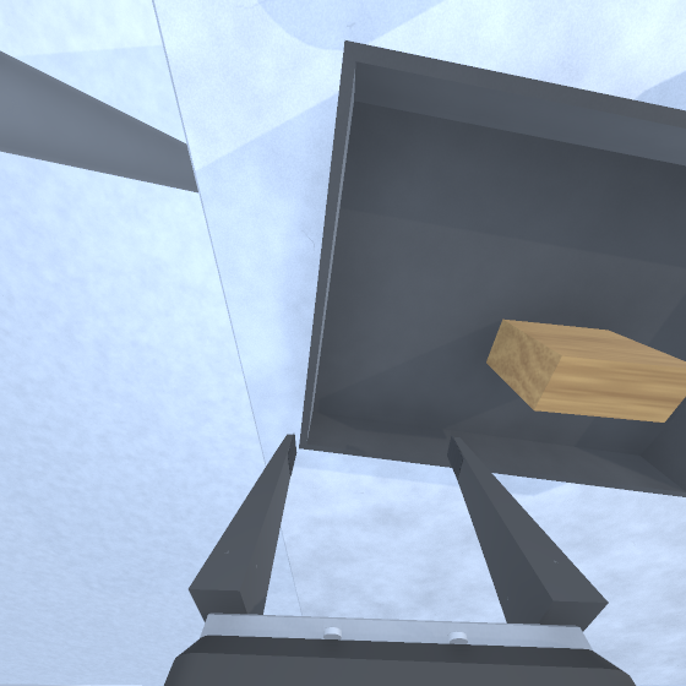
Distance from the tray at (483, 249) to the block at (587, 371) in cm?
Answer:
8.1
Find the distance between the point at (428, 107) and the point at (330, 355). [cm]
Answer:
14.0
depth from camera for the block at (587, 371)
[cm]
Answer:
12.3
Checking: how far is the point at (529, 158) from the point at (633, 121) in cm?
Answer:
3.6
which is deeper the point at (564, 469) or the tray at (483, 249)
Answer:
point at (564, 469)
